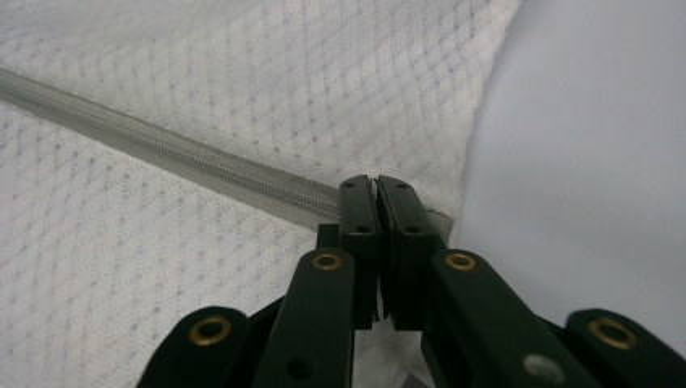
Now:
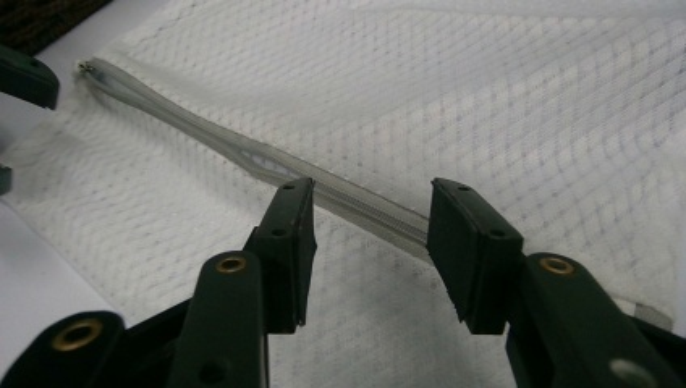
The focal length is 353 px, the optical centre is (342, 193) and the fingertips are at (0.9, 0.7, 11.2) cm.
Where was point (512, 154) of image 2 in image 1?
[330, 75]
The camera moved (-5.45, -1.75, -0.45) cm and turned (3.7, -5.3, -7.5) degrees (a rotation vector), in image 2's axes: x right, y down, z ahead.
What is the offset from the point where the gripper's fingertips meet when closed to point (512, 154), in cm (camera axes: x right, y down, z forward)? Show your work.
Same point in image 1: (330, 75)
Lens distortion: small
With the camera's turn undone = (330, 75) rotated by (-3.7, 5.3, 7.5) degrees = (376, 101)
Parallax in x = 376 − 512 = -136 px
Pixels from centre = 376 − 342 = 34 px
Depth = (focal length × move right − pixels from centre × move ahead) / parallax = (353 × (-5.45) − 34 × (-0.45)) / (-136) = (-1923.85 − (-15.3)) / (-136) = -1908.55 / (-136) = 14.0 cm
Right of the camera = (x − centre x) × depth / focal length = (512 − 342) × 14.0 / 353 = 6.7 cm
Down from the camera = (y − centre y) × depth / focal length = (154 − 193) × 14.0 / 353 = -1.5 cm
Offset = (right, down, depth) − fingertips = (6.7, -1.5, 14.0) − (0.9, 0.7, 11.2) = (5.8, -2.2, 2.8) cm
Would the fingertips close on that exact spot? no
